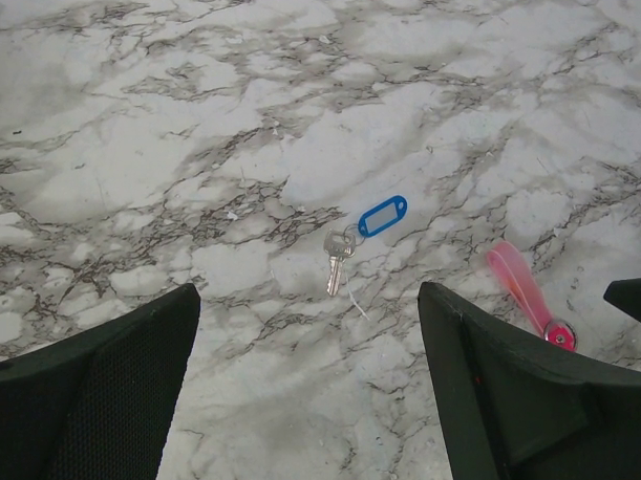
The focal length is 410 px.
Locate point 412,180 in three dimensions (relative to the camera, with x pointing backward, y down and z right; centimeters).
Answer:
(-35.7, -5.2, 8.0)

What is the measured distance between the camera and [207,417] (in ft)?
0.91

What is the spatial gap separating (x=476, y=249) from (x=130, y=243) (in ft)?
0.90

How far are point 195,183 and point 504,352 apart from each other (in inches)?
11.61

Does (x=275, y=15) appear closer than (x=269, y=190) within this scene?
No

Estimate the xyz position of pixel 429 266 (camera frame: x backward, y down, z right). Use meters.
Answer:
(-0.331, 0.022, 0.088)

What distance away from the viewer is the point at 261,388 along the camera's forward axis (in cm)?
28.6

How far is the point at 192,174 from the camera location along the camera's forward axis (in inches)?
13.22

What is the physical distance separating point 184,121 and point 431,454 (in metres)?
0.33

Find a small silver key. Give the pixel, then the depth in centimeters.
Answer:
(337, 263), 32.3 centimeters

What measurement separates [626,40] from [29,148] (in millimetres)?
606

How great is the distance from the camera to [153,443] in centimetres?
10.8

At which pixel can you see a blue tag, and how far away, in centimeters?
(382, 215), 33.3 centimeters

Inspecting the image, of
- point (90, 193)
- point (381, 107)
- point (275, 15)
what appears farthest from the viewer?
point (275, 15)

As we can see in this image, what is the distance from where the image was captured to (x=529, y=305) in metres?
0.33

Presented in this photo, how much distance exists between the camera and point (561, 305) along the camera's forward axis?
0.33 metres

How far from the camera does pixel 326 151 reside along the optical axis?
14.07 inches

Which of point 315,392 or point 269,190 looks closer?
point 315,392

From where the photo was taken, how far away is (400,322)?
31.3 centimetres
